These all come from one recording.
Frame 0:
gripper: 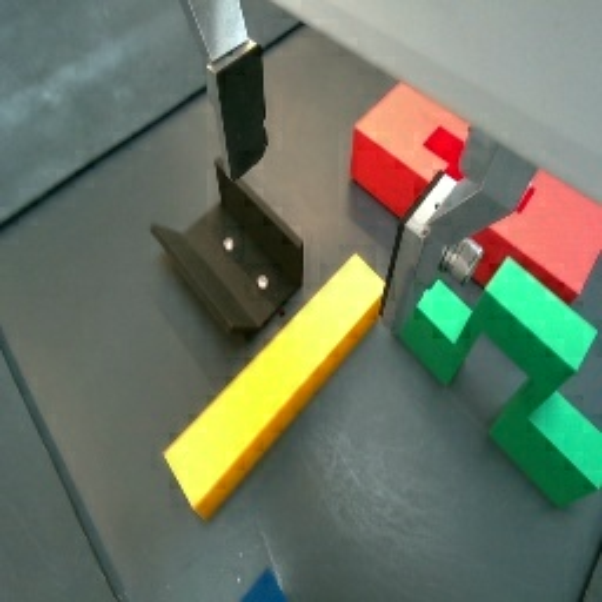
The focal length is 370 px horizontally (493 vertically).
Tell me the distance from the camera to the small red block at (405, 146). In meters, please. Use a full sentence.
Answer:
Relative to the camera, the small red block at (405, 146) sits at a depth of 0.365 m.
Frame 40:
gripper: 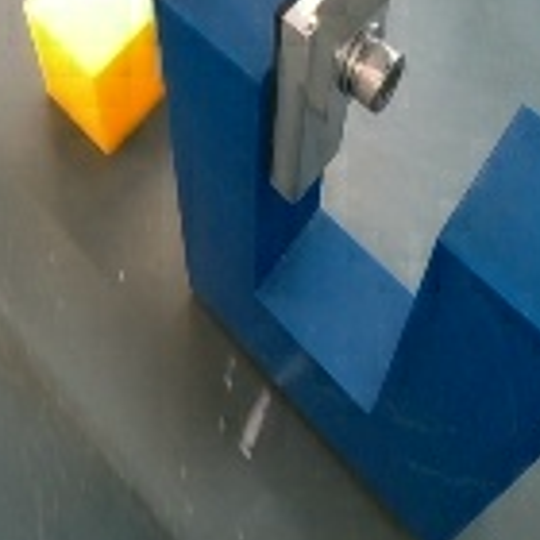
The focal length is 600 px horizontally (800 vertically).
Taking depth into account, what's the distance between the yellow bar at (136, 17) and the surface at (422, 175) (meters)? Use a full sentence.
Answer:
The direct distance between the yellow bar at (136, 17) and the surface at (422, 175) works out to 0.116 m.
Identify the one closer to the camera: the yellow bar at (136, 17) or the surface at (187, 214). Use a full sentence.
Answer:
Depth-wise, of the yellow bar at (136, 17) and the surface at (187, 214), the nearer is the surface at (187, 214).
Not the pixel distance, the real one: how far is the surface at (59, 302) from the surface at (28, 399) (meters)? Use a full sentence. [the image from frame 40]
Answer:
The actual distance between the surface at (59, 302) and the surface at (28, 399) is close to 0.035 m.
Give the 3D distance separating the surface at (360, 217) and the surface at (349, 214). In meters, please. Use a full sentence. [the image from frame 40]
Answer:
The surface at (349, 214) lies at a distance from the surface at (360, 217) of about 0.004 m.
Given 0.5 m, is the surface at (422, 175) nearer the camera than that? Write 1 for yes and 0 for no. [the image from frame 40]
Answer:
1
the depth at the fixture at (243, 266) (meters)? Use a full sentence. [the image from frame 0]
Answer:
The camera is separated from the fixture at (243, 266) by 0.361 m.
